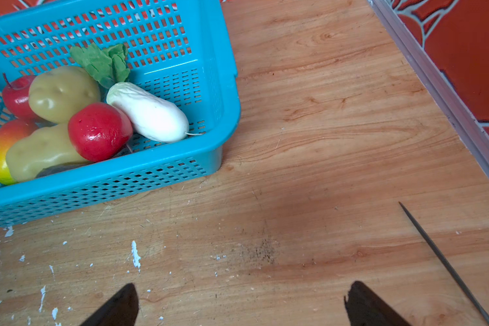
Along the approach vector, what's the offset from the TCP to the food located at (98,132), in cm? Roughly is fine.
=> Something like 16 centimeters.
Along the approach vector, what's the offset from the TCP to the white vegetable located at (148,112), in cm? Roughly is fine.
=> Something like 19 centimeters.
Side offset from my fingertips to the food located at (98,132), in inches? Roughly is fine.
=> 6 inches left, more or less.
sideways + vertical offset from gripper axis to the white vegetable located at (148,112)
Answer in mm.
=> Move the gripper 106 millimeters left and 29 millimeters up.
